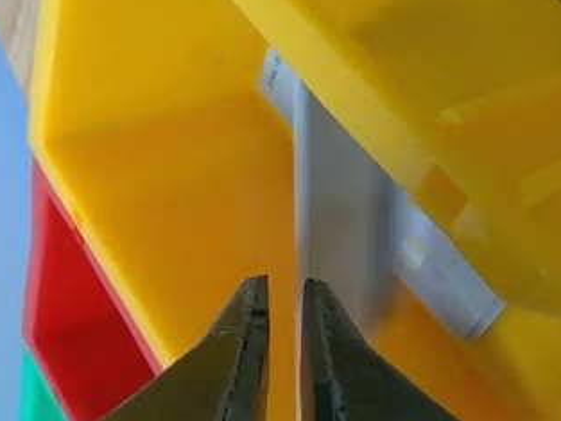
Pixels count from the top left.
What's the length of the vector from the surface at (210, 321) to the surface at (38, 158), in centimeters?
~7.5 cm
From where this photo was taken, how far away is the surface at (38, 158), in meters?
~0.235 m
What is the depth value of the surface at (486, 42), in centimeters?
~14.3 cm
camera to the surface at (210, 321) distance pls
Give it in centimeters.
~21.0 cm
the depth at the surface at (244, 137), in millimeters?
~251 mm
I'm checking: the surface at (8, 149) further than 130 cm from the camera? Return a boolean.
false
